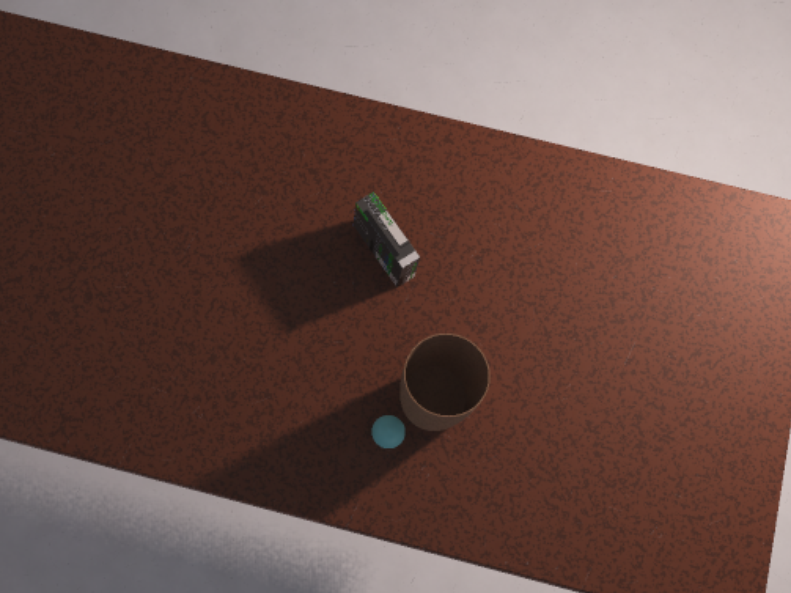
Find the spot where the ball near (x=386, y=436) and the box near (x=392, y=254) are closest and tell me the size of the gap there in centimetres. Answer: 16.8
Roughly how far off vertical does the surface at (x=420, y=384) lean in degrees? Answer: 90
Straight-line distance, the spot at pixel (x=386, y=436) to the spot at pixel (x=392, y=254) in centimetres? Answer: 21.6
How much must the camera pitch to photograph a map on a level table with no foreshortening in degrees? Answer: 19
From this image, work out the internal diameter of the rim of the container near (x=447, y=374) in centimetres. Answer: 9.1
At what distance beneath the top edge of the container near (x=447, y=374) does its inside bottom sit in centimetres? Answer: 12.1
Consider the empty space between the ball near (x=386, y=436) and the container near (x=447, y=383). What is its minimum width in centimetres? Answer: 1.0
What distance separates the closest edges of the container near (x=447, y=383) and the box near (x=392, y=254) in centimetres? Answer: 10.2
